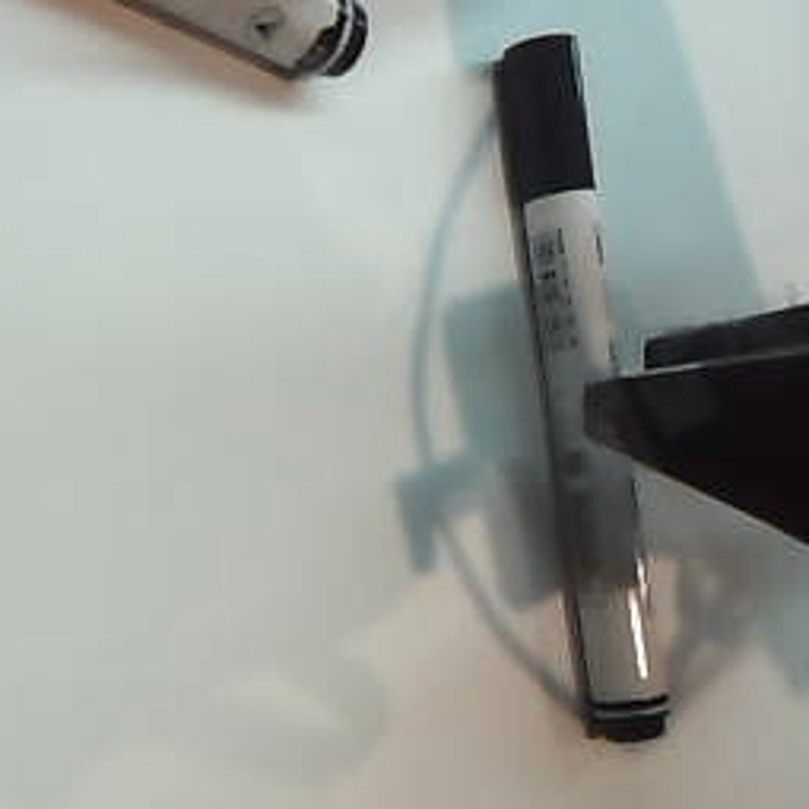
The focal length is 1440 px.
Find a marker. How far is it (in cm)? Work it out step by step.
Position in the image: (547, 138)
Endpoints: (531, 38), (629, 742)
Size in pixels = √((629 − 531)² + (742 − 38)²) = 711 px
Actual size ≈ 14.4 cm
Distance = focal length × actual size ÷ size in pixels = 1440 × 14.4 ÷ 711 = 29.2 cm
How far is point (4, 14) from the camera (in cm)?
21.3
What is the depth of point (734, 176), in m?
0.362
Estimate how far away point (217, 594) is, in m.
0.234
